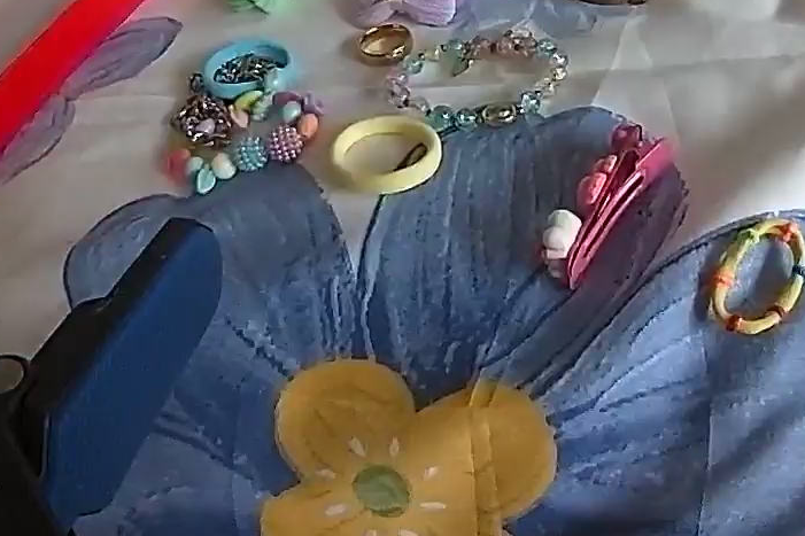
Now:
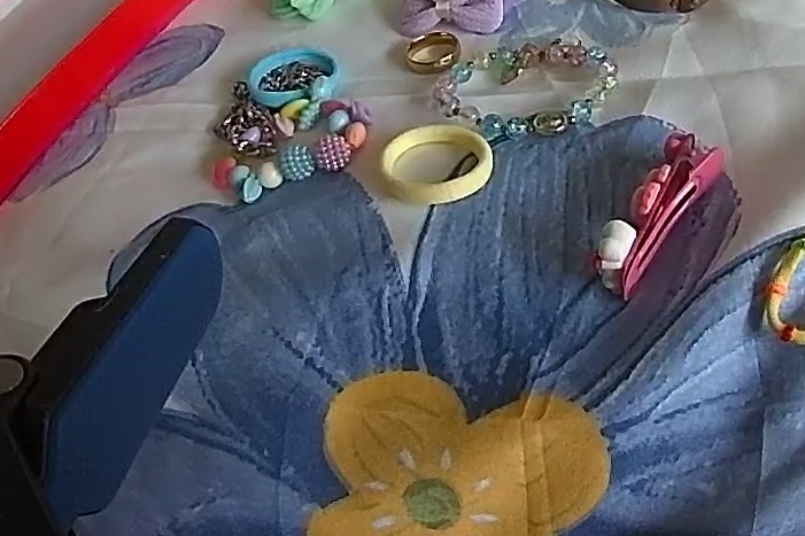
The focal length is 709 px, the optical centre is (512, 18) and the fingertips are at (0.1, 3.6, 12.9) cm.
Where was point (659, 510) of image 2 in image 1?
[607, 498]
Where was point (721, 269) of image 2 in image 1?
[667, 259]
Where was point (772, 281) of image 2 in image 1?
[717, 272]
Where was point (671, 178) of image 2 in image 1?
[617, 168]
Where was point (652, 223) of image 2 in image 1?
[597, 213]
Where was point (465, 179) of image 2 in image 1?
[413, 169]
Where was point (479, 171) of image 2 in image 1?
[427, 161]
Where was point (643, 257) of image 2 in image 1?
[589, 247]
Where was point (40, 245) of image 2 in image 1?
[0, 238]
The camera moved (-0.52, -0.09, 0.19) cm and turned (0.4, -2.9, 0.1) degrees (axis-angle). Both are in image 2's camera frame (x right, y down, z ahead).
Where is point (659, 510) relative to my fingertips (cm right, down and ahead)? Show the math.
Match in image 1: (607, 498)
Lens distortion: too large to triangulate
Estimated depth ≈ 13.6 cm
Right of the camera ≈ 3.5 cm
Down from the camera ≈ 11.7 cm
Offset = (right, down, depth) - fingertips = (3.5, 11.7, 13.6) - (0.1, 3.6, 12.9) = (3.4, 8.1, 0.7) cm
Is that point where the fingertips would close? no
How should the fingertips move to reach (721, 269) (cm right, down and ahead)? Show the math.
Match in image 1: (667, 259)
Lens distortion: too large to triangulate
Estimated depth ≈ 17.3 cm
Right of the camera ≈ 5.5 cm
Down from the camera ≈ 6.6 cm
Offset = (right, down, depth) - fingertips = (5.5, 6.6, 17.3) - (0.1, 3.6, 12.9) = (5.4, 3.0, 4.4) cm
Is that point where the fingertips would close? no
